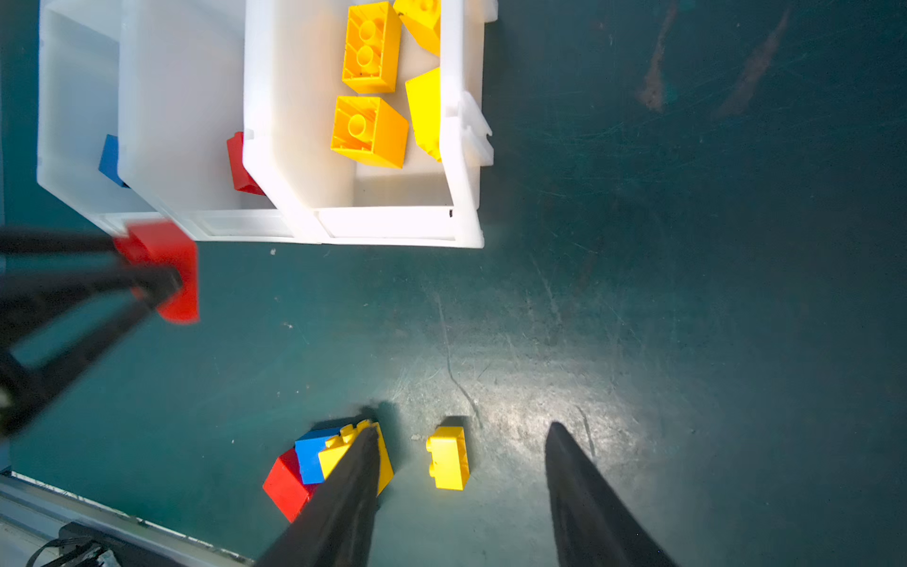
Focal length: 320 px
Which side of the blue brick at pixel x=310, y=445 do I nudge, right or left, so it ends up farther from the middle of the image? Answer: right
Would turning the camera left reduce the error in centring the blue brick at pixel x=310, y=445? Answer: yes
